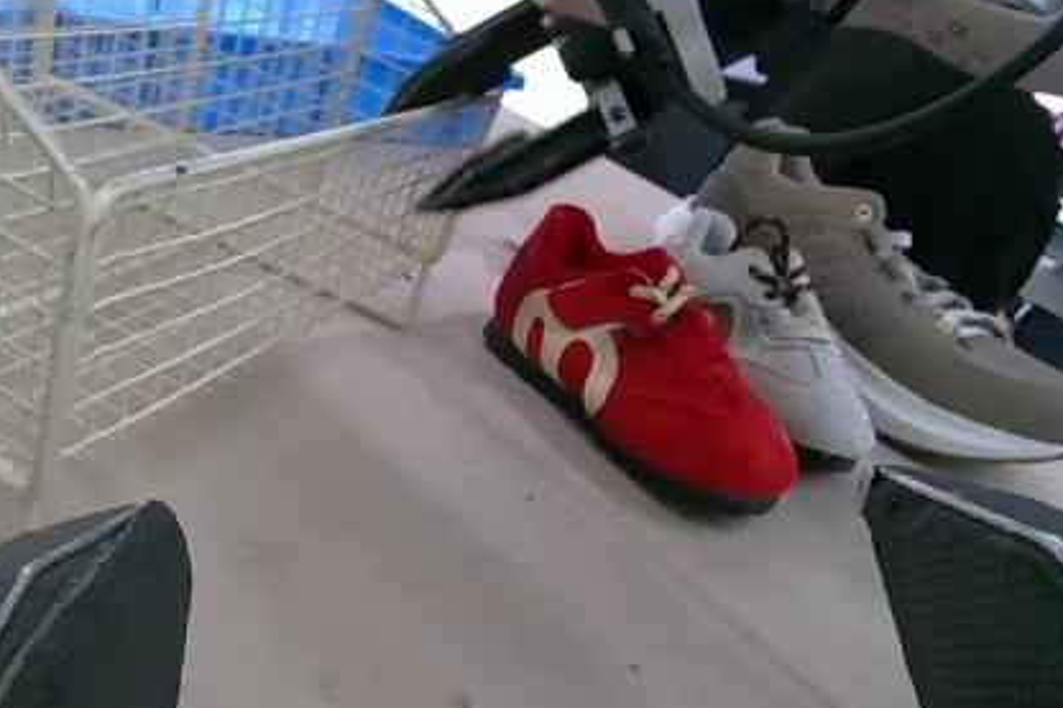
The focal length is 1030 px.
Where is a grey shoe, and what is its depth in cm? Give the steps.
Location: (941, 371)
Edge pixels: (715, 171), (1044, 459)
Apparent size = √((1044 − 715)² + (459 − 171)²) = 437 px
Actual size ≈ 21.9 cm
Depth = focal length × actual size ÷ apparent size = 1030 × 21.9 ÷ 437 = 51.6 cm
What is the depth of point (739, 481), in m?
0.389
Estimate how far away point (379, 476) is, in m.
0.347
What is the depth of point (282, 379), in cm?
38.1
